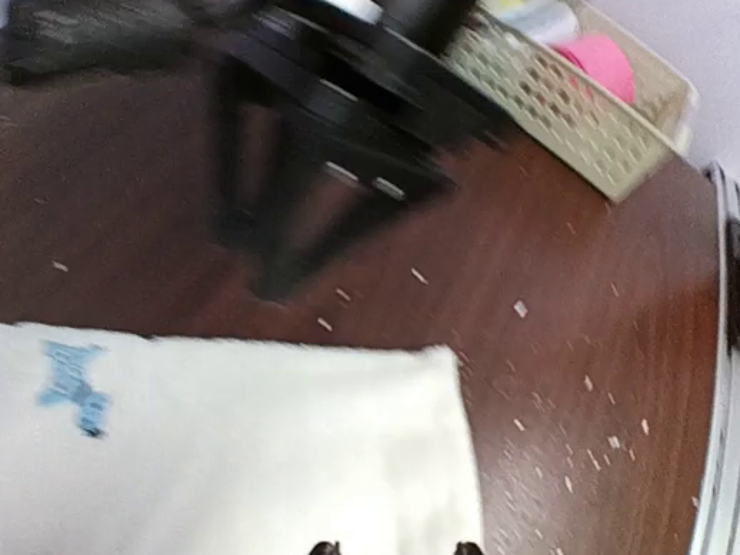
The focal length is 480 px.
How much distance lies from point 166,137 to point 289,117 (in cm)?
21.0

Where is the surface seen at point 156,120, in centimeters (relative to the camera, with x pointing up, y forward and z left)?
(11.0, 30.0, 14.7)

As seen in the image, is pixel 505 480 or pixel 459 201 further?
pixel 459 201

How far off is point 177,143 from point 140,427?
0.187m

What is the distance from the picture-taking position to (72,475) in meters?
0.168

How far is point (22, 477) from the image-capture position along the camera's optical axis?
158 millimetres

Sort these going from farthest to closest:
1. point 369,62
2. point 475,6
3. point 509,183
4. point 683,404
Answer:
point 509,183 > point 683,404 > point 475,6 > point 369,62

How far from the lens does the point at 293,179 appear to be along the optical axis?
5.13 inches

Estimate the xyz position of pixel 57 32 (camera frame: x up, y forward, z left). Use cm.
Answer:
(5.5, 8.2, 6.9)

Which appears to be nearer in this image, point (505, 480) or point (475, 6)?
point (475, 6)

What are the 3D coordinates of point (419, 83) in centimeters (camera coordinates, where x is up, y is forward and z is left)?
(4.8, 11.2, -1.2)

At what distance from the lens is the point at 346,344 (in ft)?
0.812

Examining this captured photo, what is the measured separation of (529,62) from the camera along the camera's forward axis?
35.5cm

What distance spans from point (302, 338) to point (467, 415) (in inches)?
3.77

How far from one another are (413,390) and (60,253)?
209 mm

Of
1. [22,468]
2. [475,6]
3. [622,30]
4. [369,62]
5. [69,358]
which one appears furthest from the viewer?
[622,30]

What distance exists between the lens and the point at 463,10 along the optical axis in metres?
0.132

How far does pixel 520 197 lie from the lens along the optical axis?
34.9cm

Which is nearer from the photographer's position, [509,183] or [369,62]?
[369,62]

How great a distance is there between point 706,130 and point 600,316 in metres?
0.407

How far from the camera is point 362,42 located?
0.110 metres

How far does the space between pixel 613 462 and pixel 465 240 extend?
0.558 ft

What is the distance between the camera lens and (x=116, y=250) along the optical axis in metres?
0.241
